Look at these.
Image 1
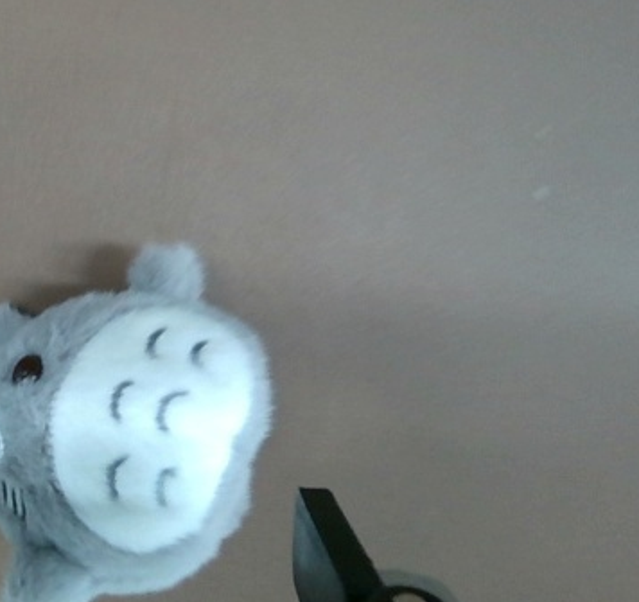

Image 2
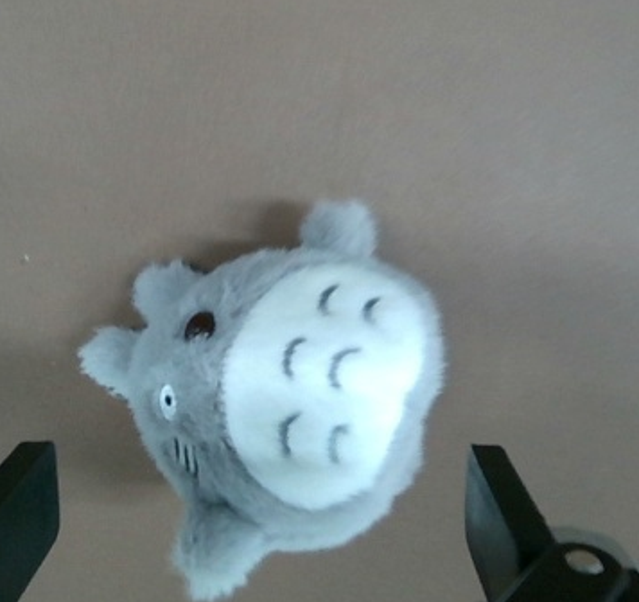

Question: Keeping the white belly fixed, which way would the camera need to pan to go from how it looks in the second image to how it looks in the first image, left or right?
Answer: right

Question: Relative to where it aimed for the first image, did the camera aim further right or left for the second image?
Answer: left

